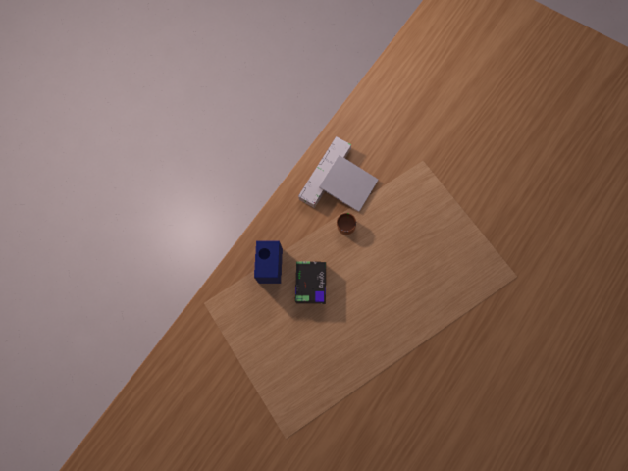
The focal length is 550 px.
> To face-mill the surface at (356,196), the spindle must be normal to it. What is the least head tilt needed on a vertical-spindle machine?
13 degrees
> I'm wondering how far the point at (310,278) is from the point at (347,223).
124 millimeters
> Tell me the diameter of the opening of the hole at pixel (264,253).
20 millimeters
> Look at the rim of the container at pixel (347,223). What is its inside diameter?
32 millimeters
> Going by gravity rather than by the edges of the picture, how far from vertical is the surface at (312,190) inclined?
90 degrees
